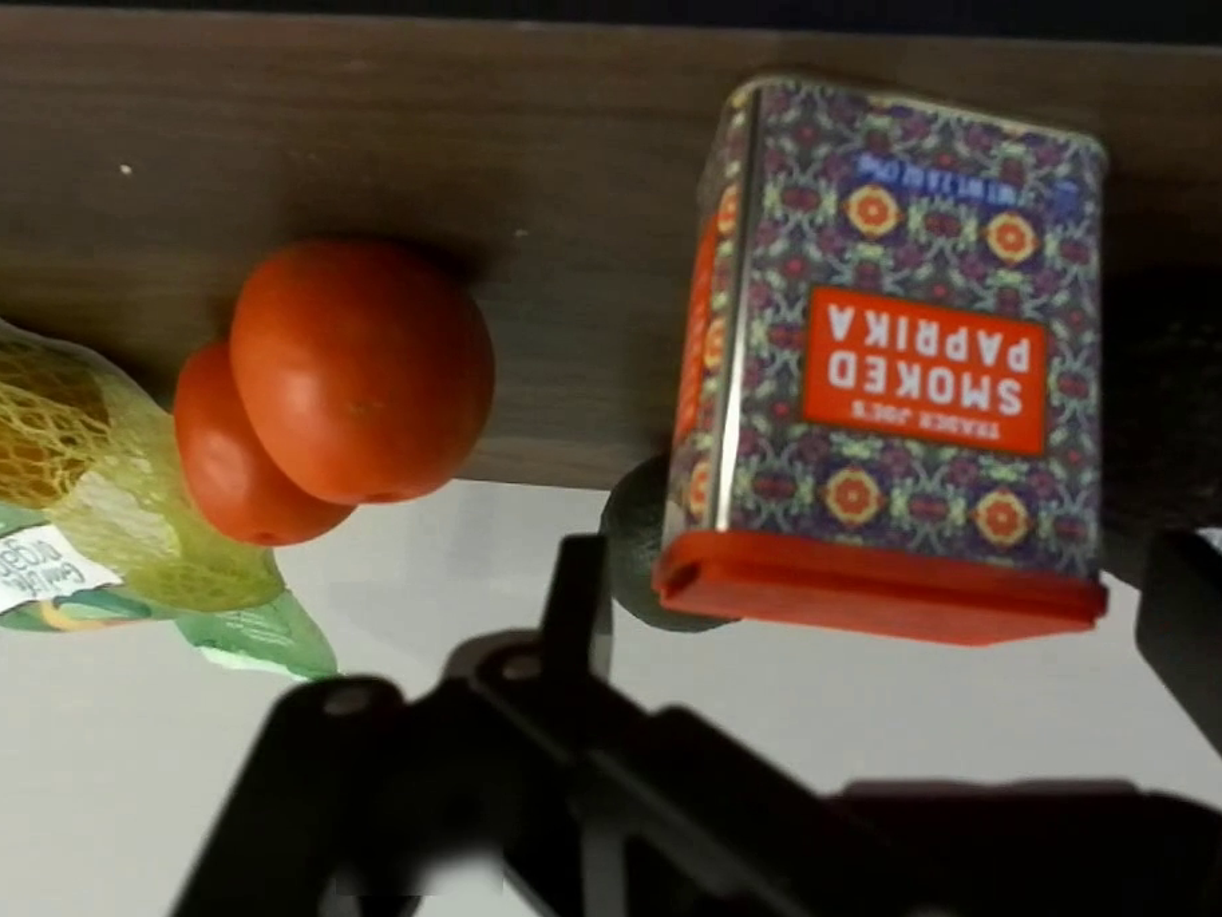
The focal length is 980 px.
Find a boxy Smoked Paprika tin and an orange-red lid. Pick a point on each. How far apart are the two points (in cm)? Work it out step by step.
Boxy Smoked Paprika tin: pixel (881, 510), depth ≈ 14.3 cm
Orange-red lid: pixel (731, 573), depth ≈ 13.8 cm
Difference across the image ≈ 2.4 cm
Depth difference = 14.3 - 13.8 = 0.5 cm
Distance = √(difference across the image² + depth difference²) = √(2.4² + 0.5²) = 2.5 cm
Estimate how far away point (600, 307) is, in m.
0.249
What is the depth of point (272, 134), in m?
0.187
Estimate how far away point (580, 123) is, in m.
0.173
